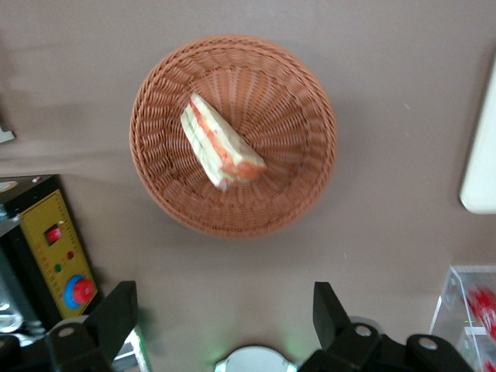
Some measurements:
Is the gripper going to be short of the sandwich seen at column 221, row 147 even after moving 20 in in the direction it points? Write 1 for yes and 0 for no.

0

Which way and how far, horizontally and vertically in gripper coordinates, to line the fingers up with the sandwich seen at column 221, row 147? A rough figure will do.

Left: 2 cm / up: 7 cm.

